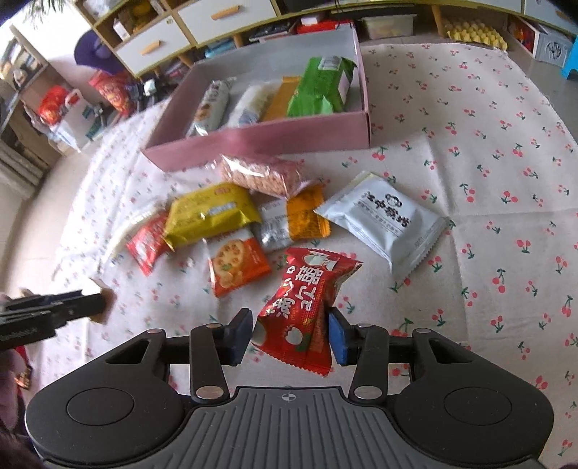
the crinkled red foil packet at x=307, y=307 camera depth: 0.127 metres.
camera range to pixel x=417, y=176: 0.201 metres.
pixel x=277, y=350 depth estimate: 0.122 metres.
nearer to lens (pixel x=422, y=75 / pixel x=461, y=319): Pixel x=461, y=319.
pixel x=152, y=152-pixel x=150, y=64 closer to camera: Pixel x=152, y=152.
